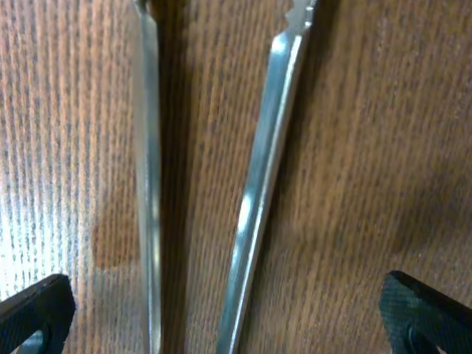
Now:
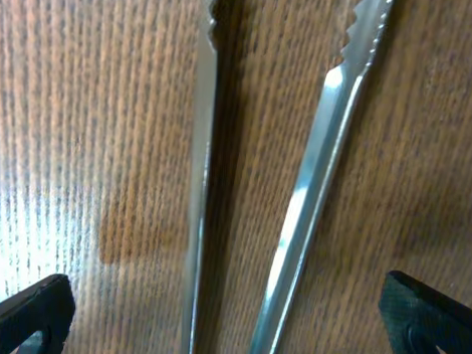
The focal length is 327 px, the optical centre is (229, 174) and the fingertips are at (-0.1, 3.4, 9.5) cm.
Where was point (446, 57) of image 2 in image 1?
[395, 18]
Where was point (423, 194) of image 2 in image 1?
[383, 164]
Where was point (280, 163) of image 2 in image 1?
[233, 138]
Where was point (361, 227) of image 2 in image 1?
[321, 202]
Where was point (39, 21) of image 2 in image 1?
out of view
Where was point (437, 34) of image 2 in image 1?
out of view
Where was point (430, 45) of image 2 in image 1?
[377, 6]
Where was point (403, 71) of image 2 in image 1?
[352, 35]
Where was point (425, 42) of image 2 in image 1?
[372, 3]
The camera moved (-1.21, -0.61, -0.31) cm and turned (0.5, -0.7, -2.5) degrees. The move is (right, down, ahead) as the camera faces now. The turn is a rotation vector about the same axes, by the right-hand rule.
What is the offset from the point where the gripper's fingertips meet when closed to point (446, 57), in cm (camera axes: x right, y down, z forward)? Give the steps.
Match in image 1: (395, 18)
Lens distortion: small
Corrected for the turn = (395, 18) rotated by (-0.5, 0.7, 2.5) degrees = (406, 28)
Parallax in x = 406 − 446 = -40 px
Pixels from centre = 406 − 229 = 177 px
Depth = (focal length × move right − pixels from centre × move ahead) ÷ parallax = (327 × (-1.21) − 177 × (-0.31)) ÷ (-40) = (-395.67 − (-54.87)) ÷ (-40) = -340.8 ÷ (-40) = 8.5 cm
Right of the camera = (x − centre x) × depth ÷ focal length = (446 − 229) × 8.5 ÷ 327 = 5.6 cm
Down from the camera = (y − centre y) × depth ÷ focal length = (57 − 174) × 8.5 ÷ 327 = -3.0 cm
From the fingertips = (right, down, depth) − fingertips = (5.6, -3.0, 8.5) − (-0.1, 3.4, 9.5) = (5.7, -6.4, -1.0) cm
Between the fingers? no
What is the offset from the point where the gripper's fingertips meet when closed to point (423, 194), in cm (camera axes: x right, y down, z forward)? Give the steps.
Match in image 1: (383, 164)
Lens distortion: small
Corrected for the turn = (383, 164) rotated by (-0.5, 0.7, 2.5) degrees = (388, 174)
Parallax in x = 388 − 423 = -35 px
Pixels from centre = 388 − 229 = 159 px
Depth = (focal length × move right − pixels from centre × move ahead) ÷ parallax = (327 × (-1.21) − 159 × (-0.31)) ÷ (-35) = (-395.67 − (-49.29)) ÷ (-35) = -346.38 ÷ (-35) = 9.9 cm
Right of the camera = (x − centre x) × depth ÷ focal length = (423 − 229) × 9.9 ÷ 327 = 5.9 cm
Down from the camera = (y − centre y) × depth ÷ focal length = (194 − 174) × 9.9 ÷ 327 = 0.6 cm
From the fingertips = (right, down, depth) − fingertips = (5.9, 0.6, 9.9) − (-0.1, 3.4, 9.5) = (6.0, -2.8, 0.4) cm
Between the fingers? no
